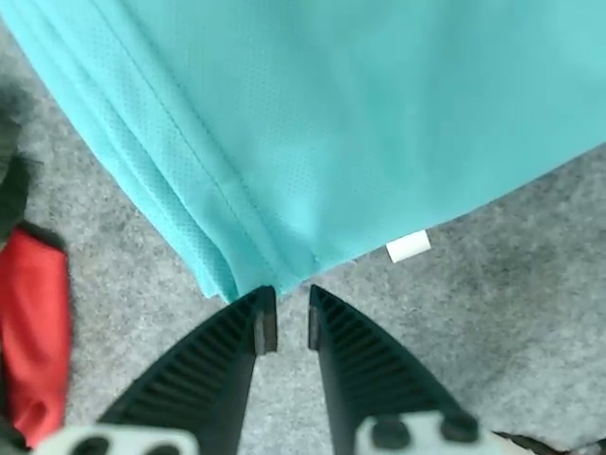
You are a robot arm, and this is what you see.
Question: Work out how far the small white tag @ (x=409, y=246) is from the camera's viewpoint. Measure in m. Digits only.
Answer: 0.147

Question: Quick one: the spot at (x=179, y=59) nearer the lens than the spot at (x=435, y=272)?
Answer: Yes

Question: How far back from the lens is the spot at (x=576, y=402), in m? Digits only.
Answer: 0.193

